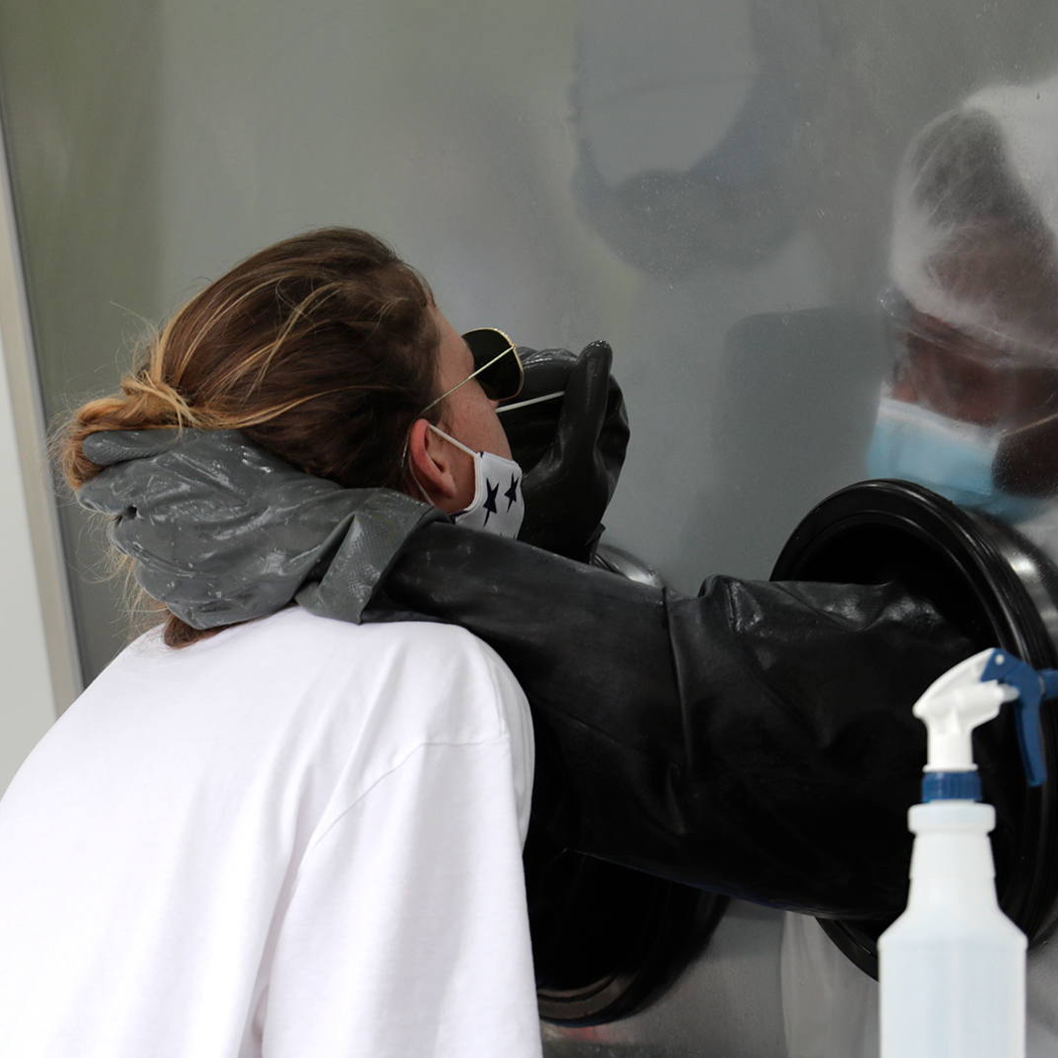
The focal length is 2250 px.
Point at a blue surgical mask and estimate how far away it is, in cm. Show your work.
Pixel: (943, 459)
Opposite edges: (879, 422), (1040, 513)
Span in pixels = √((1040 − 879)² + (513 − 422)²) = 185 px
Physical span ≈ 12.7 cm
Depth = focal length × physical span ÷ span in pixels = 2250 × 12.7 ÷ 185 = 154.5 cm
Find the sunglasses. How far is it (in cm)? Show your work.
Pixel: (491, 365)
Opposite edges: (482, 391), (504, 333)
Span in pixels = √((504 − 482)² + (391 − 333)²) = 62 px
Physical span ≈ 4.4 cm
Depth = focal length × physical span ÷ span in pixels = 2250 × 4.4 ÷ 62 = 159.7 cm
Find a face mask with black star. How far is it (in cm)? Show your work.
Pixel: (493, 492)
Opposite edges: (427, 422), (511, 538)
Span in pixels = √((511 − 427)² + (538 − 422)²) = 143 px
Physical span ≈ 10.1 cm
Depth = focal length × physical span ÷ span in pixels = 2250 × 10.1 ÷ 143 = 158.9 cm
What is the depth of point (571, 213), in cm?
188.1
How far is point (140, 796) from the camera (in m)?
1.375
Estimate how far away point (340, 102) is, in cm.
209.5
